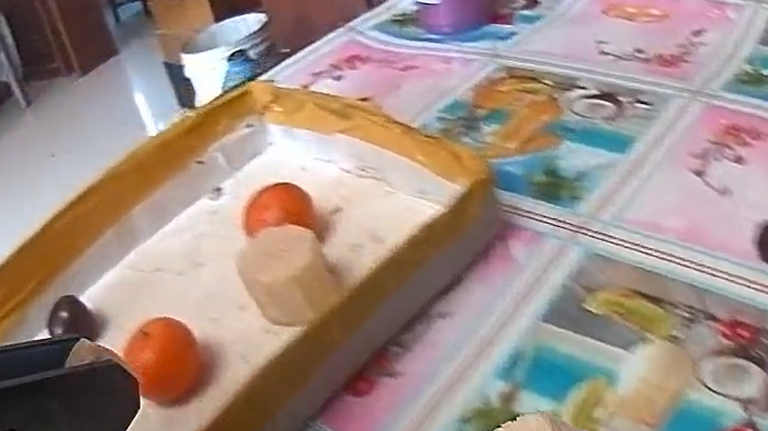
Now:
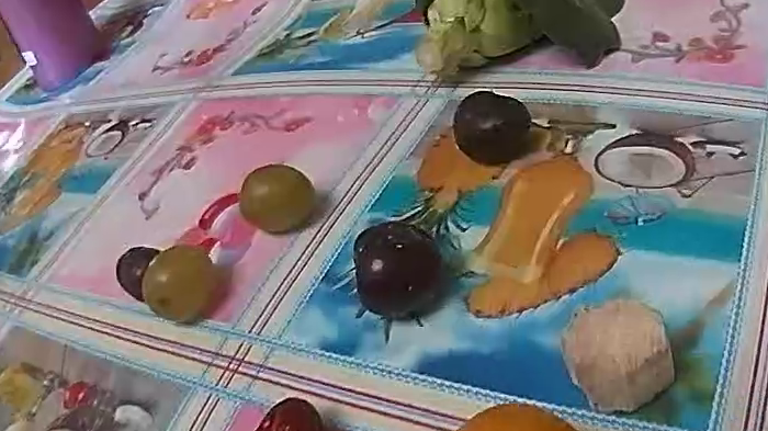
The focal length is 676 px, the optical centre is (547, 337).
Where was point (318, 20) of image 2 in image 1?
out of view
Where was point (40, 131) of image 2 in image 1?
[462, 70]
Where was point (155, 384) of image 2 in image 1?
out of view
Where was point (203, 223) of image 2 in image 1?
out of view
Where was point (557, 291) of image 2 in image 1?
out of view
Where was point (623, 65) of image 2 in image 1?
out of view
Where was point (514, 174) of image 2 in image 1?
out of view
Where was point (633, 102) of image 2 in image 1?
out of view
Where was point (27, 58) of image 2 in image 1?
out of view
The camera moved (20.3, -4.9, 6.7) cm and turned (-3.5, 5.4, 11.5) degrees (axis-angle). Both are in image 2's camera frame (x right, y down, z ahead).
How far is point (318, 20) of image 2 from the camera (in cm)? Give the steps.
Match in image 1: out of view, so can't triangulate
Estimated depth ~ 33.7 cm
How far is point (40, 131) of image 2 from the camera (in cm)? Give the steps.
Match in image 1: (462, 70)
Lens distortion: too large to triangulate
Estimated depth ~ 33.8 cm
